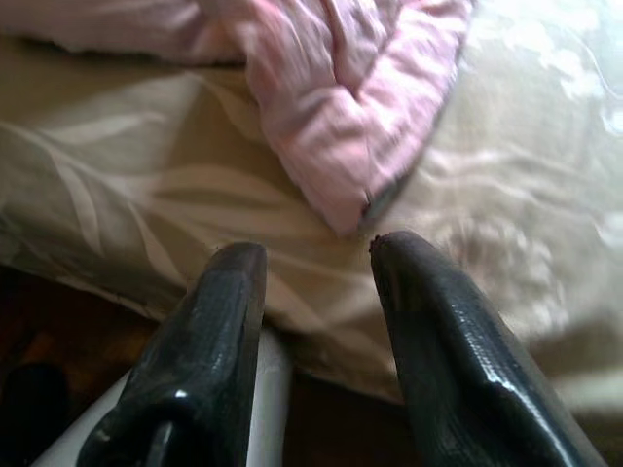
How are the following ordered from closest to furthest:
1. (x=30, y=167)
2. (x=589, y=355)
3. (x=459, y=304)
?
(x=459, y=304), (x=589, y=355), (x=30, y=167)

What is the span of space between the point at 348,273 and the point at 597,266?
0.420 feet

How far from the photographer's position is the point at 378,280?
4.29 inches

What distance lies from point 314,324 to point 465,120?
0.146 metres

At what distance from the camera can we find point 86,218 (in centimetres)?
21.5

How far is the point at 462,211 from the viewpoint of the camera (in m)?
0.201

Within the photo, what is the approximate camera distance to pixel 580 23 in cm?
26.1

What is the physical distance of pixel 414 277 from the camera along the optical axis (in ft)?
0.243

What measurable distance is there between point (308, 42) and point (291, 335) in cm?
14.7

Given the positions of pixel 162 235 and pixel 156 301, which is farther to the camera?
pixel 156 301

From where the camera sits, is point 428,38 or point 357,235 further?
point 428,38

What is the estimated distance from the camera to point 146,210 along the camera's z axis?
21.0 cm

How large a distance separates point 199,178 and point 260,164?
3.4cm

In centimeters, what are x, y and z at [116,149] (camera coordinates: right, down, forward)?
(-10.6, -4.5, 21.3)

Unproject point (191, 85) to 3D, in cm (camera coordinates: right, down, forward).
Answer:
(-6.5, -8.2, 21.7)

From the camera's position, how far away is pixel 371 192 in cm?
17.9

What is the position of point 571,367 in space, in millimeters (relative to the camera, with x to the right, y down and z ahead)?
(131, 68, 187)

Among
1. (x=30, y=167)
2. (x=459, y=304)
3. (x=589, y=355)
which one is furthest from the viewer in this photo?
(x=30, y=167)

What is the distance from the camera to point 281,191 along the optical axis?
19.9 centimetres

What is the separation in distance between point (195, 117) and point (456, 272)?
18.2cm

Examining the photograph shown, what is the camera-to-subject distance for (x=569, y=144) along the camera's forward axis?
0.221m

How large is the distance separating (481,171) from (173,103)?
0.574 ft

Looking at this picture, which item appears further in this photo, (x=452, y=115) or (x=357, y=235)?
(x=452, y=115)
